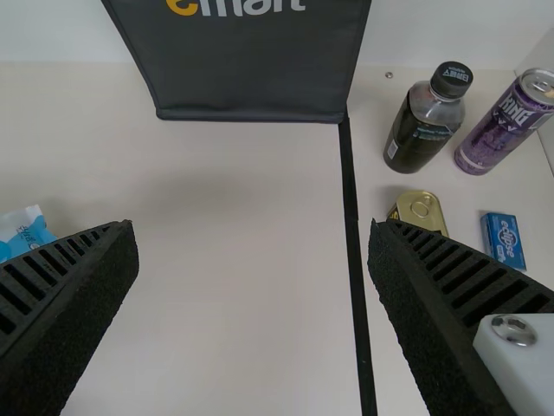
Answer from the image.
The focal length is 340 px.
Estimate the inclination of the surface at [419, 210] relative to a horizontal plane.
1 deg
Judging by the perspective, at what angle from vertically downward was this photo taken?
25 deg
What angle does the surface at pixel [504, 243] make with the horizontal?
6 deg
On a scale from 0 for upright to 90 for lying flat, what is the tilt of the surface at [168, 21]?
2 deg
